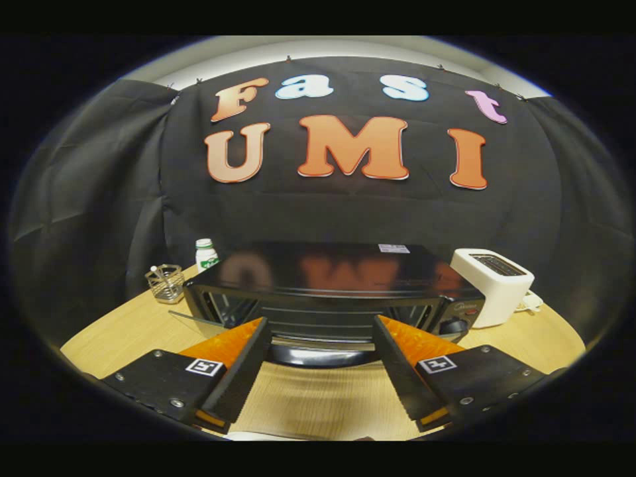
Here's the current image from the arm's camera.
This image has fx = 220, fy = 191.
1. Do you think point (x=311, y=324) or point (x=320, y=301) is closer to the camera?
Point (x=320, y=301) is nearer.
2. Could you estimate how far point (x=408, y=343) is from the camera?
Close to 10.2 cm.
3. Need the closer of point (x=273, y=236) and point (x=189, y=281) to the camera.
Point (x=189, y=281) is nearer the lens.
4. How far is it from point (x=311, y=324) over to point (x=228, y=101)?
Estimated: 92.8 cm.
